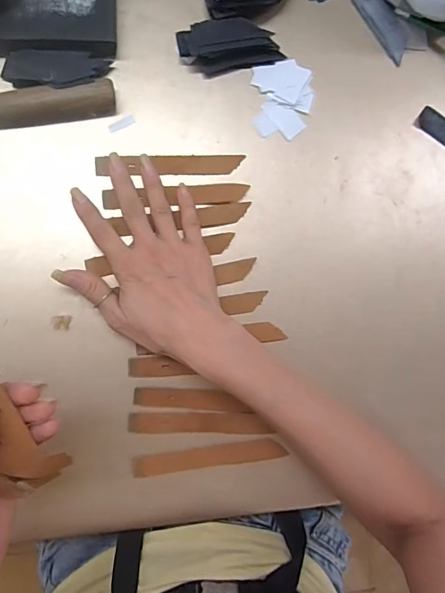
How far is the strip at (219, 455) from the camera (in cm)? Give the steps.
Endpoints: (132, 467), (284, 447)
Physical span: about 12.9 cm
Apparent span = sqrt((284 - 132)^2 + (467 - 447)^2) = 153 px
Focal length: about 430 px
Depth = focal length * physical span / apparent span = 430 * 12.9 / 153 = 36.3 cm
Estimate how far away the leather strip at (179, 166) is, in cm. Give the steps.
Endpoints: (95, 166), (240, 164)
Physical span: about 12.5 cm
Apparent span = sqrt((240 - 95)^2 + (166 - 164)^2) = 145 px
Depth = focal length * physical span / apparent span = 430 * 12.5 / 145 = 37.1 cm
